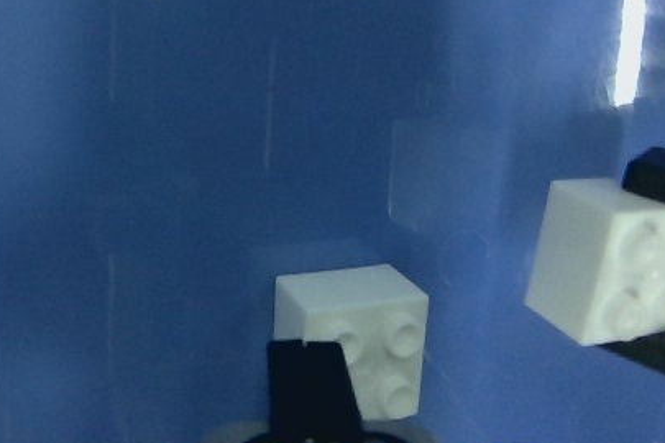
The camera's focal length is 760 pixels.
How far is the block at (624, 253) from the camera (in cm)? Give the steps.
Physical span ≈ 3.4 cm
Edges: (604, 342), (638, 197)
Span in the image = √((638 − 604)² + (342 − 197)²) = 149 px
Depth = focal length × physical span / span in the image = 760 × 3.4 / 149 = 17.3 cm
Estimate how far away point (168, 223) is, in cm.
17.9
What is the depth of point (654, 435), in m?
0.249
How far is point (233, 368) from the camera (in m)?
0.193
